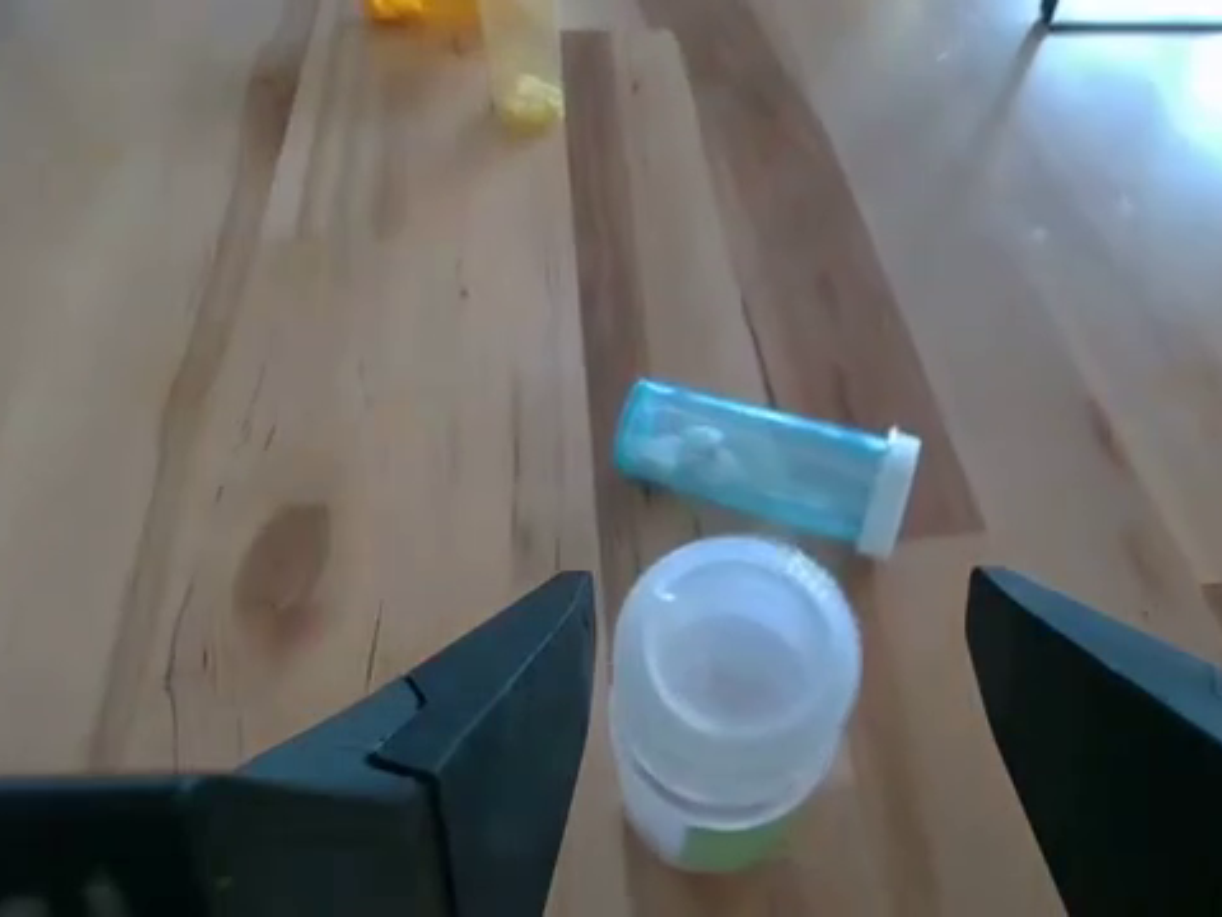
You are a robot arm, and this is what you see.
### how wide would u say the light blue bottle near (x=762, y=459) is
Approximately 23 millimetres.

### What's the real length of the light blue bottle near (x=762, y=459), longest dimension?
Approximately 64 millimetres.

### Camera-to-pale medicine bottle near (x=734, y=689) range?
Approximately 98 millimetres.

